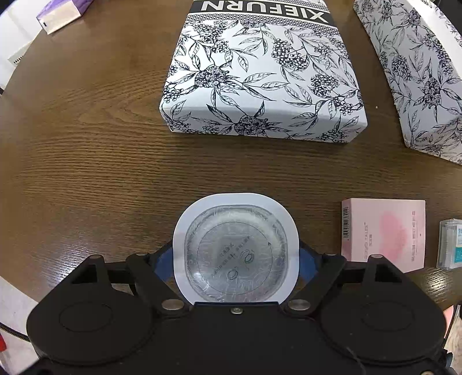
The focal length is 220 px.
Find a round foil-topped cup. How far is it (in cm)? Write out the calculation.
Position in the image: (235, 254)
Edge pixels: (173, 249), (299, 247)
Size in pixels = √((299 − 173)² + (249 − 247)²) = 126 px
Real size ≈ 7.4 cm
Depth = focal length × real size ÷ size in pixels = 220 × 7.4 ÷ 126 = 12.9 cm
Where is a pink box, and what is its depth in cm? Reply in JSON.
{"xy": [384, 234], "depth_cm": 13.9}
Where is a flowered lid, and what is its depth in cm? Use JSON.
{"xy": [263, 75], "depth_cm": 13.8}
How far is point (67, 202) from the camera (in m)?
0.155
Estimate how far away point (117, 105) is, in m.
0.173
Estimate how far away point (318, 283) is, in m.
0.072
